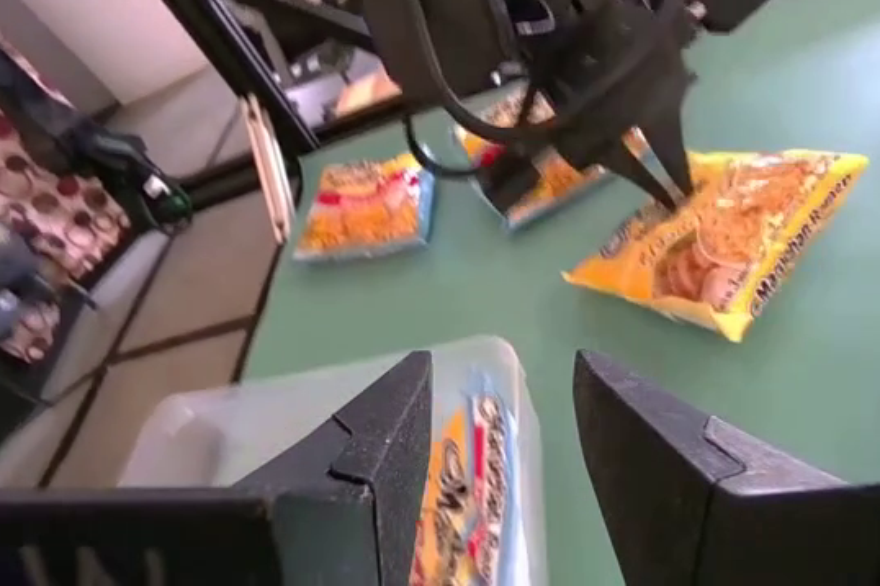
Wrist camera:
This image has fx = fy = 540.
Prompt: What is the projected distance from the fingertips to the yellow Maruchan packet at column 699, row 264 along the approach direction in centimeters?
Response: About 18.3cm.

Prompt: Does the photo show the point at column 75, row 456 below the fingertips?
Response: Yes.

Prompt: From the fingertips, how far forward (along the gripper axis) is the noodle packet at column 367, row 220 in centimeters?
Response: Still 35.0cm.

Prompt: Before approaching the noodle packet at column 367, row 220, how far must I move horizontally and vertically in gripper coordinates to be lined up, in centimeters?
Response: The gripper should go 9.4cm left and 4.9cm down.

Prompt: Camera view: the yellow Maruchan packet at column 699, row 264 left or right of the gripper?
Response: Right, no doubt.

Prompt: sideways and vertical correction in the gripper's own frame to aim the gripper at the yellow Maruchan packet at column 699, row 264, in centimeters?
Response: You'd move 11.8cm right and 3.4cm down.

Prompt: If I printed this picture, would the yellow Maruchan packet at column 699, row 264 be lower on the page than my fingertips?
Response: No.

